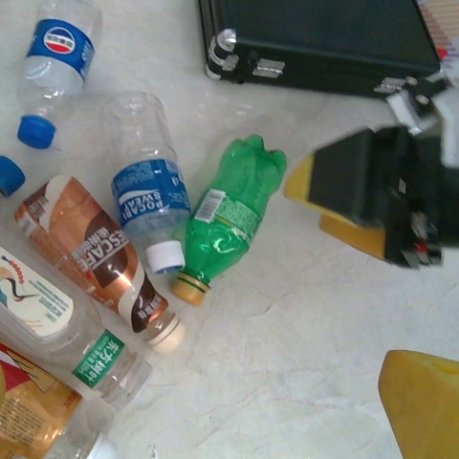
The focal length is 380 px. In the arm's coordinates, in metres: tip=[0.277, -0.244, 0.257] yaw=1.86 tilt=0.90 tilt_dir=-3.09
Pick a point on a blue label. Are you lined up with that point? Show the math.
Blue label: at (57, 40)
Where the gripper would land, going straight down: (113, 388)
Offset right in the image ≈ -0.071 m
Offset up in the image ≈ 0.289 m
Image right, in the arm's axes = (cos(yaw), sin(yaw)) = (cos(1.86), sin(1.86)) = (-0.285, 0.958)
Image up, in the arm's axes = (-sin(yaw), cos(yaw)) = (-0.958, -0.285)
Move = offset right × image right + offset up × image up = -0.071 × (-0.285, 0.958) + 0.289 × (-0.958, -0.285) = (-0.257, -0.150) m
Goal = tip + move = (0.277, -0.244) + (-0.257, -0.150) = (0.020, -0.394) m
Length of the move = √((-0.257)² + (-0.150)²) = 0.298 m
Lined up (within 0.02 m)? 0.298 ≥ 0.02, so no
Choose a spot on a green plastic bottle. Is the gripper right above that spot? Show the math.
Green plastic bottle: at (226, 220)
Where the gripper would land, going straight down: (113, 388)
Offset right in the image ≈ 0.082 m
Offset up in the image ≈ 0.130 m
Image right, in the arm's axes = (cos(yaw), sin(yaw)) = (cos(1.86), sin(1.86)) = (-0.285, 0.958)
Image up, in the arm's axes = (-sin(yaw), cos(yaw)) = (-0.958, -0.285)
Move = offset right × image right + offset up × image up = 0.082 × (-0.285, 0.958) + 0.130 × (-0.958, -0.285) = (-0.148, 0.042) m
Goal = tip + move = (0.277, -0.244) + (-0.148, 0.042) = (0.129, -0.202) m
Length of the move = √((-0.148)² + 0.042²) = 0.154 m
Lined up (within 0.02 m)? 0.154 ≥ 0.02, so no
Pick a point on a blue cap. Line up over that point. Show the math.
Blue cap: at (36, 131)
Where the gripper would land, going straight down: (113, 388)
Offset right in the image ≈ -0.080 m
Offset up in the image ≈ 0.211 m
Image right, in the arm's axes = (cos(yaw), sin(yaw)) = (cos(1.86), sin(1.86)) = (-0.285, 0.958)
Image up, in the arm's axes = (-sin(yaw), cos(yaw)) = (-0.958, -0.285)
Move = offset right × image right + offset up × image up = -0.080 × (-0.285, 0.958) + 0.211 × (-0.958, -0.285) = (-0.179, -0.137) m
Goal = tip + move = (0.277, -0.244) + (-0.179, -0.137) = (0.098, -0.381) m
Length of the move = √((-0.179)² + (-0.137)²) = 0.225 m
Already lined up (within 0.02 m)? 0.225 ≥ 0.02, so no
